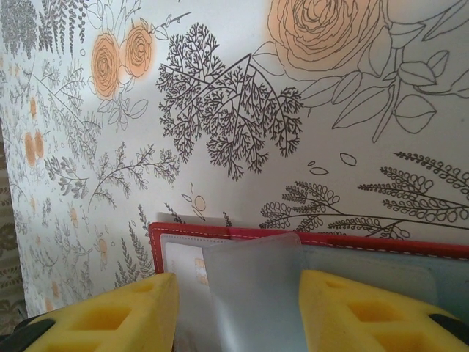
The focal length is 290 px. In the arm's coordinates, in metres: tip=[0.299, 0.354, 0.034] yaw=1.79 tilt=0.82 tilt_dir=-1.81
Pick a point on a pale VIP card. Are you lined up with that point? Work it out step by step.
Pale VIP card: pixel (196, 331)
Spot straight below the gripper: (254, 277)
Offset right in the image ≈ -0.040 m
Offset up in the image ≈ -0.042 m
Image right, in the arm's axes = (cos(yaw), sin(yaw)) = (cos(1.79), sin(1.79)) = (-0.217, 0.976)
Image up, in the arm's axes = (-sin(yaw), cos(yaw)) = (-0.976, -0.217)
Move = offset right × image right + offset up × image up = -0.040 × (-0.217, 0.976) + (-0.042) × (-0.976, -0.217) = (0.050, -0.030) m
Target = tip + move = (0.299, 0.354) + (0.050, -0.030) = (0.349, 0.324) m
Length of the move = √(0.050² + (-0.030)²) = 0.058 m
Lined up (within 0.02 m)? 0.058 ≥ 0.02, so no
